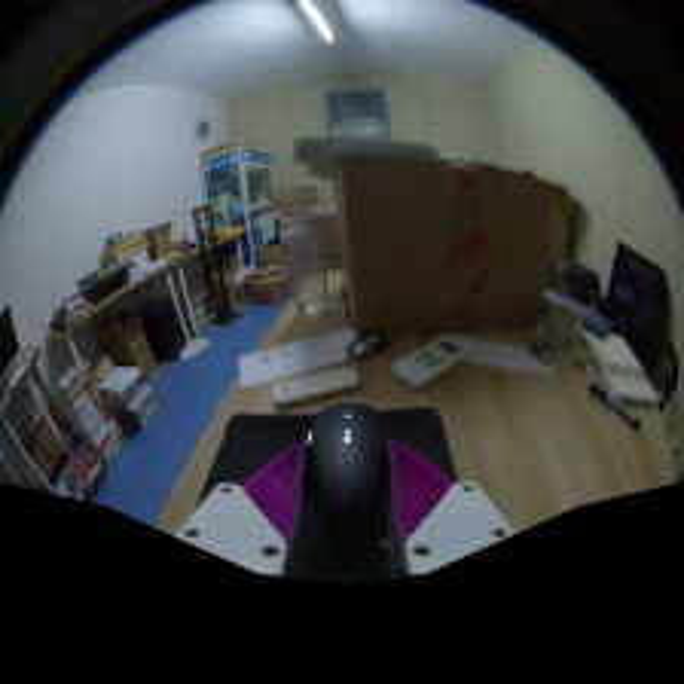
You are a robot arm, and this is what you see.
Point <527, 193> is 272 mm above the table.
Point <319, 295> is 50 mm above the table.
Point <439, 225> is 195 mm above the table.
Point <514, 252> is 157 mm above the table.
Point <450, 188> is 257 mm above the table.
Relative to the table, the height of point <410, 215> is 212 mm.
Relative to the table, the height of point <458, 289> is 86 mm.
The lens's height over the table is 238 mm.
